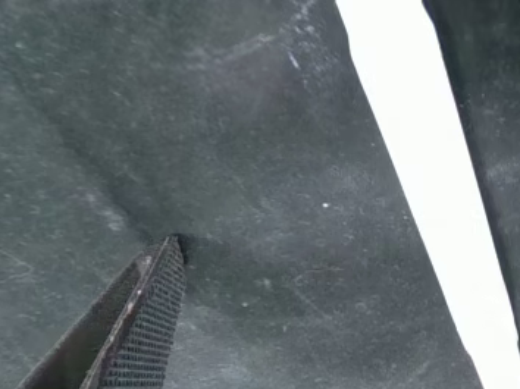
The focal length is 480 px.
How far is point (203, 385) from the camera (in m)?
0.144
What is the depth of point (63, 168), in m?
0.098
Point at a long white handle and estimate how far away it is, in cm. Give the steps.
Location: (447, 191)
Endpoints: (409, 206), (478, 183)
Size in the image = √((478 − 409)² + (206 − 183)²) = 73 px
Real size ≈ 1.7 cm
Distance from the camera = focal length × real size / size in the image = 480 × 1.7 / 73 = 11.2 cm
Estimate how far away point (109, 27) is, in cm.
8.3
